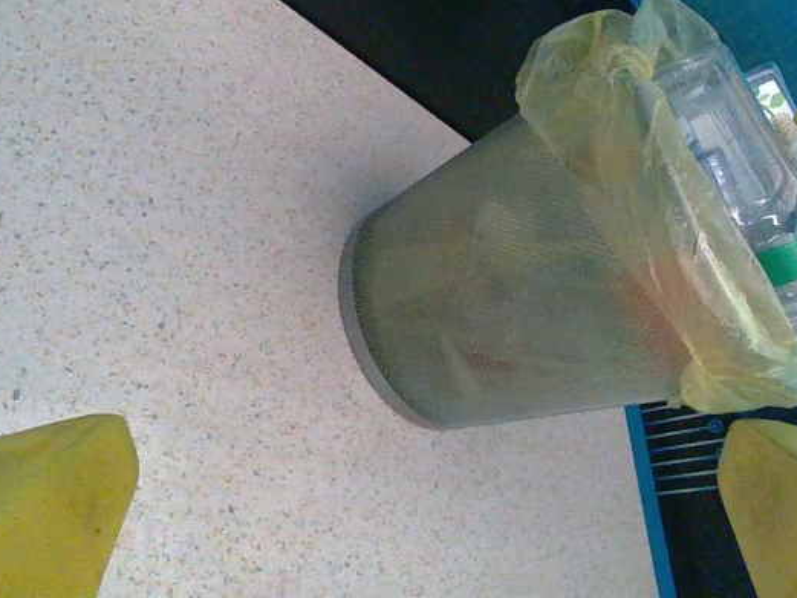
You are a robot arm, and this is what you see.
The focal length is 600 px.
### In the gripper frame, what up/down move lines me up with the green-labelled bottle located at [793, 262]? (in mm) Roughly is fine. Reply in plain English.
The gripper's vertical error to the green-labelled bottle located at [793, 262], expressed in its own frame, is 95 millimeters down.

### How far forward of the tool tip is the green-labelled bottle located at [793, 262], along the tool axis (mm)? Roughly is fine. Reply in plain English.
Along the gripper's pointing direction, the green-labelled bottle located at [793, 262] lies ahead of the fingertips by 226 millimeters.

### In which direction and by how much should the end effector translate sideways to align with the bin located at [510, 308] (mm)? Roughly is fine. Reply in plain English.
To be in line with the bin located at [510, 308], the fingertips should slide 53 millimeters right.

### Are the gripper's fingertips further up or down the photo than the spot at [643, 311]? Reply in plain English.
The gripper's fingertips are further down in the photo.

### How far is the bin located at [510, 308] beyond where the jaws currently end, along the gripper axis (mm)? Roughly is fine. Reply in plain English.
Only counting the approach direction, the bin located at [510, 308] is forward of the fingertip plane by 249 millimeters.

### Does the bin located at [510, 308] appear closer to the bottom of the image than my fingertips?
No.

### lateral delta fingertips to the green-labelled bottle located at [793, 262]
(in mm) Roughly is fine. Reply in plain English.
The off-center distance of the green-labelled bottle located at [793, 262] from the gripper centerline is 207 millimeters right.

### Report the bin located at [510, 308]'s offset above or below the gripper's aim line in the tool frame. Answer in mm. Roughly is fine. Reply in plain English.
The up/down offset of the bin located at [510, 308] from the tool axis, in the end effector's frame, is 143 millimeters down.

